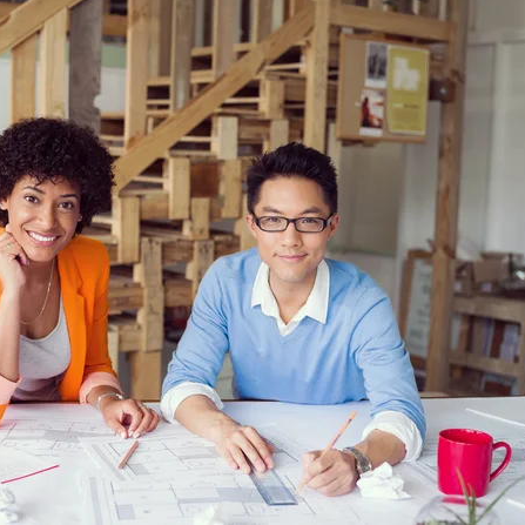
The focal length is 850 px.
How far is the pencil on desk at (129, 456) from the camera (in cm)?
165.0
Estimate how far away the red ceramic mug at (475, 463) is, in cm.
150.8
